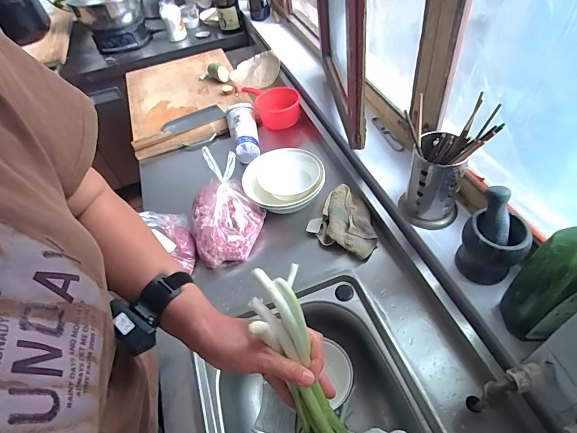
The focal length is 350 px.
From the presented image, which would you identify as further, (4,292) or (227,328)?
(227,328)

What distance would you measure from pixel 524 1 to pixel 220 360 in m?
0.723

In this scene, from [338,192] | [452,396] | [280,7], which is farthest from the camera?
[280,7]

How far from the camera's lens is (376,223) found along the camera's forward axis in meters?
0.810

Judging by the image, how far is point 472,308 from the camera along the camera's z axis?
1.981 ft

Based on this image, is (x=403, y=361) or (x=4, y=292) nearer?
(x=4, y=292)

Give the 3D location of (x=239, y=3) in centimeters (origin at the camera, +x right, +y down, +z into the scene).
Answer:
(-22.7, -100.6, 168.3)

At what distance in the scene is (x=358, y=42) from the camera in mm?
679

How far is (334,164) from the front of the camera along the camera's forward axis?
0.980 metres

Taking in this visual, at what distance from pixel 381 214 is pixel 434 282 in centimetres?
19.7

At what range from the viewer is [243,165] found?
103.4 centimetres

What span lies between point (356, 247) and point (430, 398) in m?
0.318

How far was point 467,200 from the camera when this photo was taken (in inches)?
28.08

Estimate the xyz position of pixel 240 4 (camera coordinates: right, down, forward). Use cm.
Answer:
(-22.1, -99.0, 166.8)

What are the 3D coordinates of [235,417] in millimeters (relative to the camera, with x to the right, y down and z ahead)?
(-106, 412, 731)

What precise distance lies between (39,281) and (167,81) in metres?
1.319

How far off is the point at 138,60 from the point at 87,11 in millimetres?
280

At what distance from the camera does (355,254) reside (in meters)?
0.778

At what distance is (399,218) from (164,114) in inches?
34.33

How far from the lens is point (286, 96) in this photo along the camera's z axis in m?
1.106

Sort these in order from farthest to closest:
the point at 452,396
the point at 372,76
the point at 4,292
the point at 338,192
the point at 372,76 > the point at 338,192 > the point at 452,396 > the point at 4,292

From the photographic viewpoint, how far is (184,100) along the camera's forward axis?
131.0cm

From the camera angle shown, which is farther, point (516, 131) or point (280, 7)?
point (280, 7)
